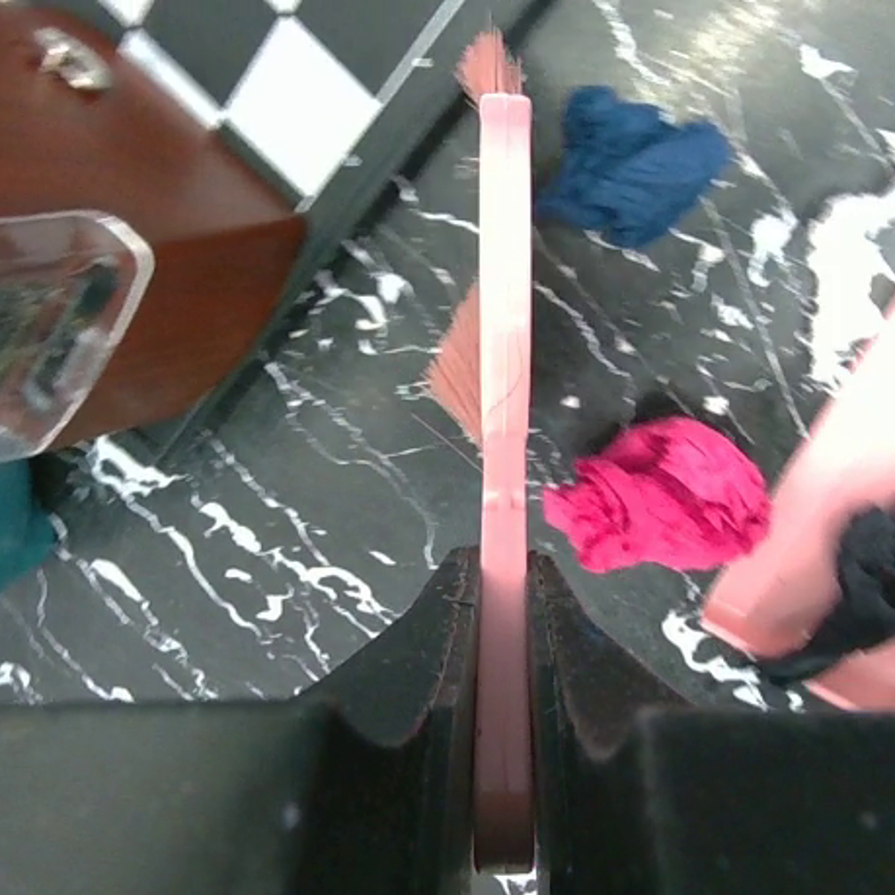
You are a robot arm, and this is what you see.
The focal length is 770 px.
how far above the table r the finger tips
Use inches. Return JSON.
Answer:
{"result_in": 4.9}
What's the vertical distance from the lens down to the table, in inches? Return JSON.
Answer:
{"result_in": 9.9}
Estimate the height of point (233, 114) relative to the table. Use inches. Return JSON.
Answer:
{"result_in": 0.8}
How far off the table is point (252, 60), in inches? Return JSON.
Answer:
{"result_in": 0.8}
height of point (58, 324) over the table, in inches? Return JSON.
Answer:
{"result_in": 3.6}
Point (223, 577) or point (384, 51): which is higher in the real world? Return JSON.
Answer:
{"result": "point (384, 51)"}
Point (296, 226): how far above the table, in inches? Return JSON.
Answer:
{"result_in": 1.0}
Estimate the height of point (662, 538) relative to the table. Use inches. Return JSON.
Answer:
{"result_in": 1.2}
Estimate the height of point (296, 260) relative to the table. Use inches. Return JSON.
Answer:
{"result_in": 0.8}
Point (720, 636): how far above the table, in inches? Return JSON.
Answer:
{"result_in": 0.0}
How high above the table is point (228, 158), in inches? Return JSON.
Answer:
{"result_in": 1.0}
